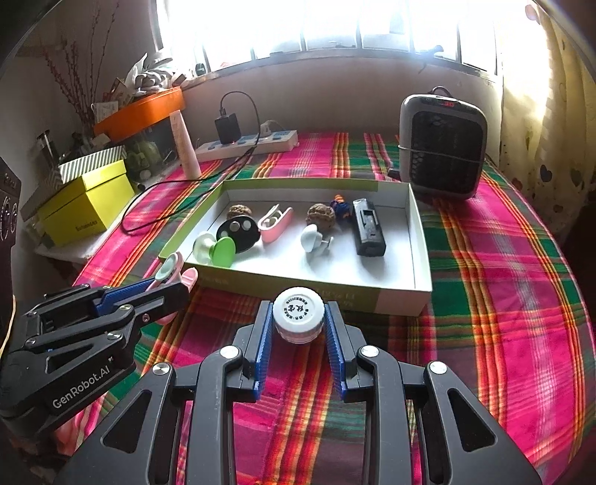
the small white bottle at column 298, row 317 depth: 11.0 centimeters
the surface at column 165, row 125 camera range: 48.6 centimeters
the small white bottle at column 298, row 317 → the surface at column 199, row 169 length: 41.1 centimeters
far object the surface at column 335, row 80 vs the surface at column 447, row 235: the surface at column 335, row 80
